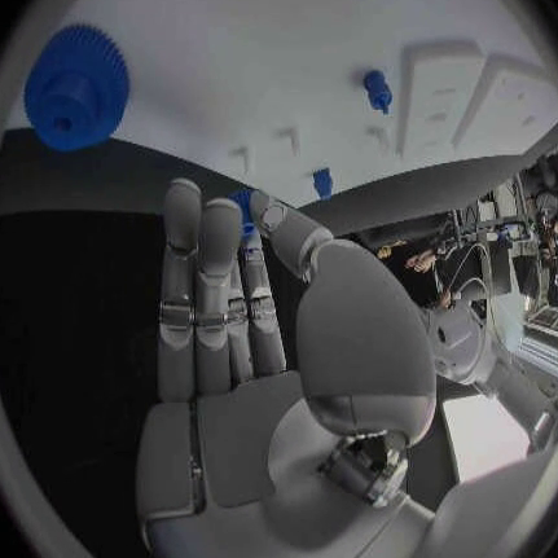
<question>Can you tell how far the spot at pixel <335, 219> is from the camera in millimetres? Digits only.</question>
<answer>423</answer>
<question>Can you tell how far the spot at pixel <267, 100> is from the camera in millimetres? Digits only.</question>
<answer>85</answer>
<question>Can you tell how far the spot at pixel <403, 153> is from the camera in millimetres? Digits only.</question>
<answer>130</answer>
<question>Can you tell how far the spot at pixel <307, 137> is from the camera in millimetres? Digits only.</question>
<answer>124</answer>
